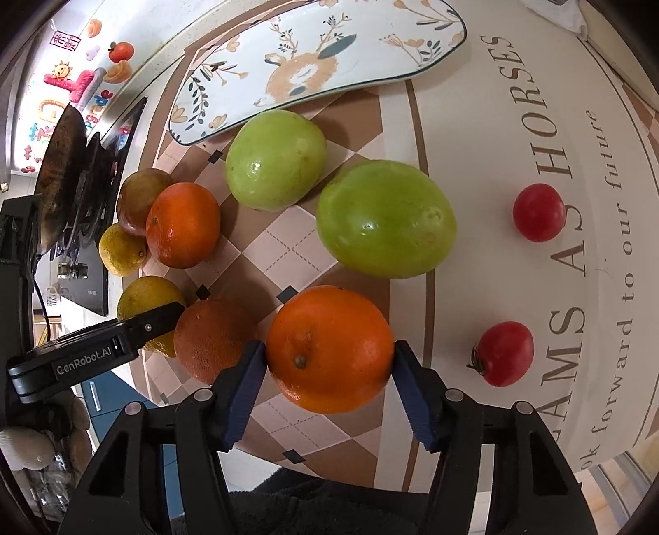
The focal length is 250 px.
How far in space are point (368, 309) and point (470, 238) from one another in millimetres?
69

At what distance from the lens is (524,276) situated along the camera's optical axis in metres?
0.106

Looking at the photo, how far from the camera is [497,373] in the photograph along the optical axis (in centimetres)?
9.2

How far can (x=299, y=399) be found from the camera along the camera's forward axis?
0.102 meters

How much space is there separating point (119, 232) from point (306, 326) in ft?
0.743

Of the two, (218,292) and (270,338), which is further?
(218,292)

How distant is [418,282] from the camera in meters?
0.129

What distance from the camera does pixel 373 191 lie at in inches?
3.63

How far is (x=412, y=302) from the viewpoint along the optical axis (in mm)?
129

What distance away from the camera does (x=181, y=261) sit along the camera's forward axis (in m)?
0.155

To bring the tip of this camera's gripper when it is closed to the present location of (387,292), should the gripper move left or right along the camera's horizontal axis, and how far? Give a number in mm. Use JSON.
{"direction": "right", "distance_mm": 31}

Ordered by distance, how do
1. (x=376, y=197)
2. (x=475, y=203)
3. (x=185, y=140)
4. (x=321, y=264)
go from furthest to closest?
(x=185, y=140)
(x=321, y=264)
(x=475, y=203)
(x=376, y=197)

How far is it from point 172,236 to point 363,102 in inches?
6.13

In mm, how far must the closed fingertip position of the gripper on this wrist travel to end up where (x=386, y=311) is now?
37

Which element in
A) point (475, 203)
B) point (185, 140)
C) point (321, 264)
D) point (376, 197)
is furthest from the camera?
point (185, 140)

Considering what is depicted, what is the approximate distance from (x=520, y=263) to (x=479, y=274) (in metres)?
0.026

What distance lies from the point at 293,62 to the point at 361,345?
0.728 ft

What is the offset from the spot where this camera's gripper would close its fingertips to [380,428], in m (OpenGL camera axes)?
(0.031, -0.053, -0.003)

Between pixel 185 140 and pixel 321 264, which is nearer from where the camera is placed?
pixel 321 264

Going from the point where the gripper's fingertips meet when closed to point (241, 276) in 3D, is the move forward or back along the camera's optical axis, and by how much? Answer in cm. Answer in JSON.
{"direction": "forward", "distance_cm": 4.2}

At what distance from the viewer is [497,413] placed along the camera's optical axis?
0.205 feet

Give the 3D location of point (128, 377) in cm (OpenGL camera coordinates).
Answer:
(-27.7, -13.6, -25.3)

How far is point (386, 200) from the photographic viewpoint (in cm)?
9.0

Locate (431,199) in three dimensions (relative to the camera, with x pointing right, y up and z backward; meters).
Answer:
(0.041, 0.032, -0.091)

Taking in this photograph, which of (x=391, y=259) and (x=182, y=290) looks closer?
(x=391, y=259)

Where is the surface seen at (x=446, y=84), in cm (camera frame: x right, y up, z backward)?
(8.0, 13.2, -11.9)

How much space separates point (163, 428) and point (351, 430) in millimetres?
117
